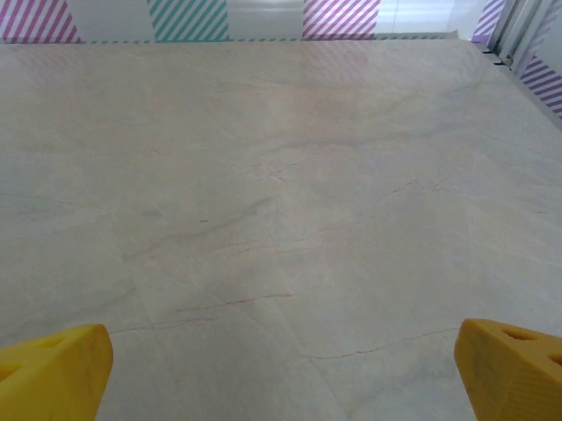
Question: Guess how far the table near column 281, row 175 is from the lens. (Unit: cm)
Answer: The table near column 281, row 175 sits about 23.9 cm away.

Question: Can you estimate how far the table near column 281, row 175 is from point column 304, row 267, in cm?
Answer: Roughly 7.5 cm in a straight line.

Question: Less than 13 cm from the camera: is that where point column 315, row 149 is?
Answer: No.

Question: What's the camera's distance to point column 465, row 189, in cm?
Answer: Estimated at 23.3 cm.

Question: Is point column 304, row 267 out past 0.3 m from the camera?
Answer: No.

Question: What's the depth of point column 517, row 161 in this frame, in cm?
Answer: The depth is 25.4 cm.

